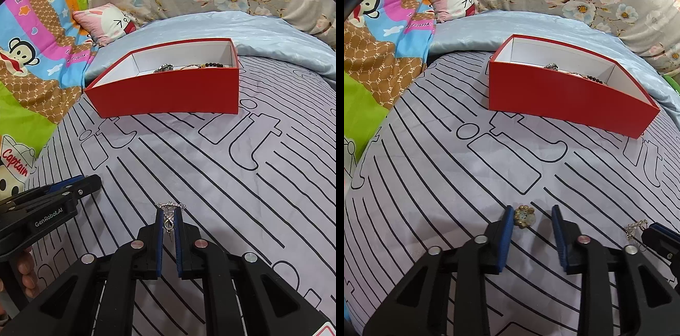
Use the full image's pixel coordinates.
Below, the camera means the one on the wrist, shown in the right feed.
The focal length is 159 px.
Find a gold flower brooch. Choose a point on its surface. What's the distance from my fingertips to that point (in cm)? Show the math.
Where the fingertips would meet: at (531, 209), depth ≈ 13.1 cm
Gold flower brooch: at (524, 217), depth ≈ 12.3 cm
Ahead = object depth − fingertip depth = 12.3 − 13.1 = -0.8 cm
Right of the fingertips ≈ -0.5 cm
Down from the fingertips ≈ 0.5 cm
Total distance = √(ahead² + right² + down²) = √((-0.8)² + (-0.5)² + 0.5²) = 1.1 cm
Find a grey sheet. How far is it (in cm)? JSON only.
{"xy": [433, 181], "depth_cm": 12.5}
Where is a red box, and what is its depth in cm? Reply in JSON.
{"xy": [565, 103], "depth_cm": 17.1}
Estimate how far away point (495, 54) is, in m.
0.142
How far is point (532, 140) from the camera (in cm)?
17.0
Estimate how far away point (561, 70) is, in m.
0.284
